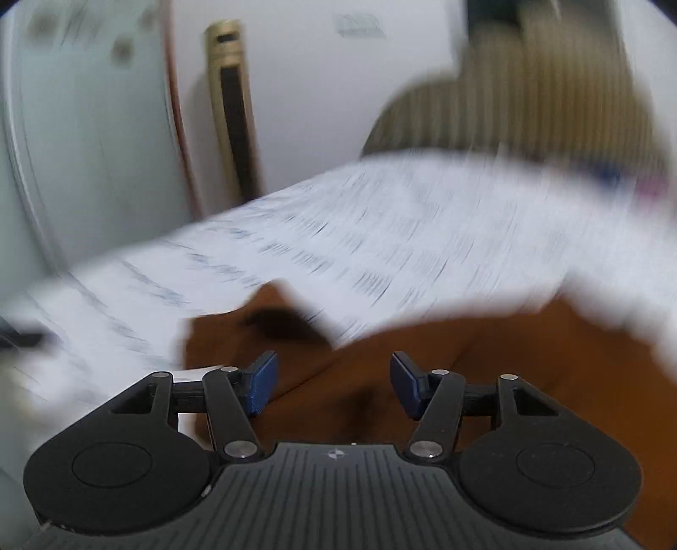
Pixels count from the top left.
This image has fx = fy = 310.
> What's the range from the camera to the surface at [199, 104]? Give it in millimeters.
1048 millimeters
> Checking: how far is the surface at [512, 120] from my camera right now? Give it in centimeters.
107.1 centimeters
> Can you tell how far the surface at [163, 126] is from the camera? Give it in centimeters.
102.1 centimeters
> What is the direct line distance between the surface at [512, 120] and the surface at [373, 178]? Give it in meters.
0.954 meters
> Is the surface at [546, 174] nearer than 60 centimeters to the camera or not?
No
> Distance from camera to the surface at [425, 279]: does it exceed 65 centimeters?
No
